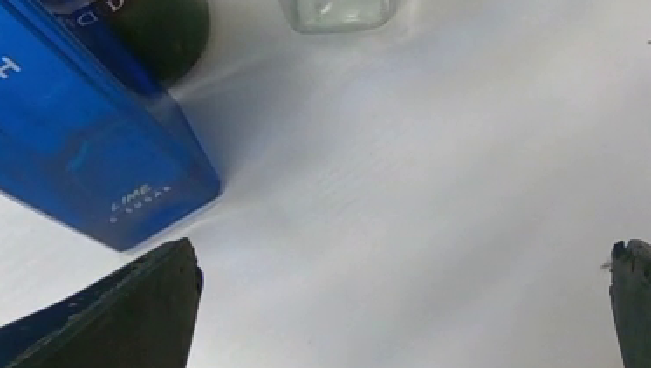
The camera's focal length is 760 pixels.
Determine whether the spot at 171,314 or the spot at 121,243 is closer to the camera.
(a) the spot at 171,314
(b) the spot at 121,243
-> a
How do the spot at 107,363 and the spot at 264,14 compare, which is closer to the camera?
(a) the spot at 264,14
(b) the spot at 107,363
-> b
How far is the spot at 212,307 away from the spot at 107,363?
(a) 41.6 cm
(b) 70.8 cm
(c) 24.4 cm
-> c
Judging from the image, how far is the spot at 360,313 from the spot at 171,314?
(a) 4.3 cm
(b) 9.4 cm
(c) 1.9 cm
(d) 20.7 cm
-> d
